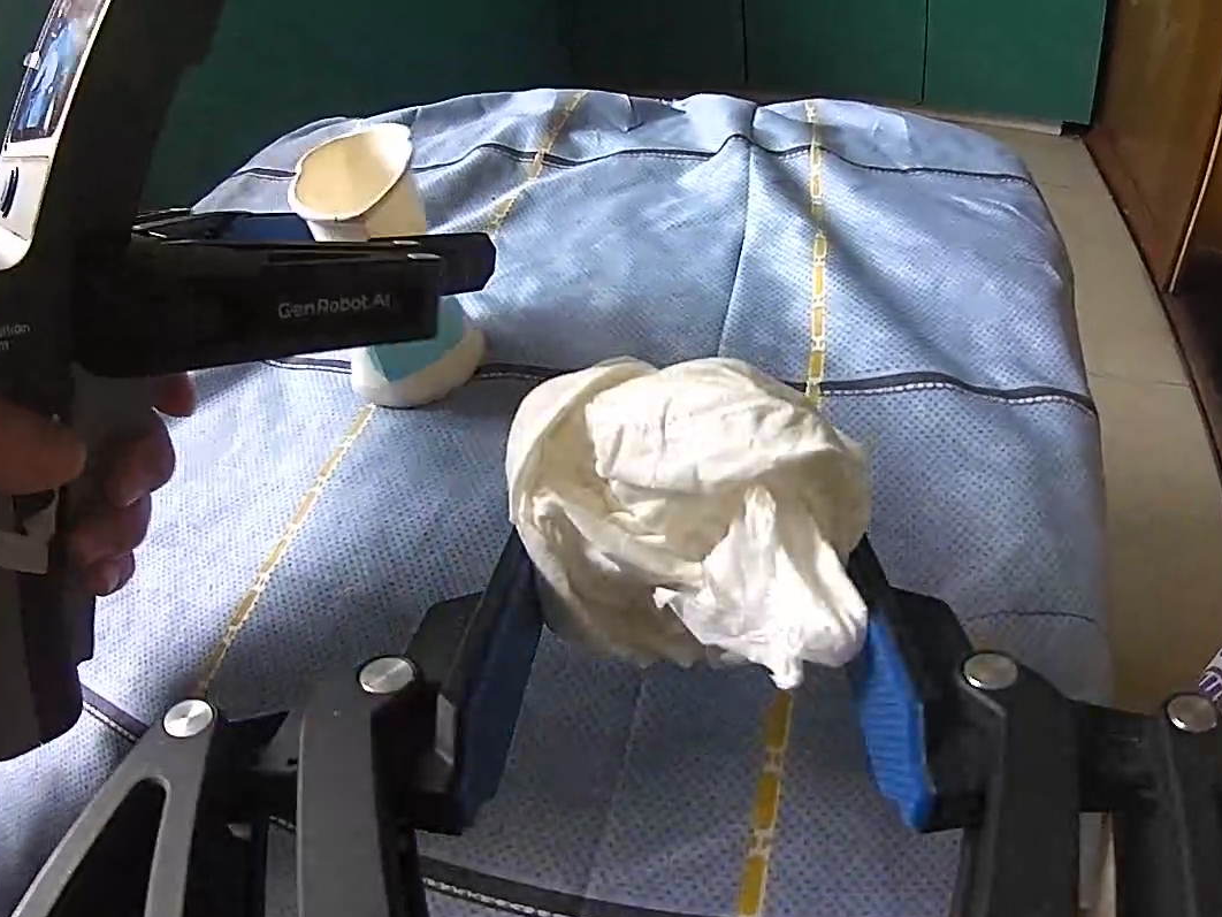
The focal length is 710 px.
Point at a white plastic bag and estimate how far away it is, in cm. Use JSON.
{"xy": [692, 509], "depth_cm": 10.1}
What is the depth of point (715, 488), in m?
0.098
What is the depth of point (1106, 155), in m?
1.319
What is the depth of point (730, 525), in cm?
9.9
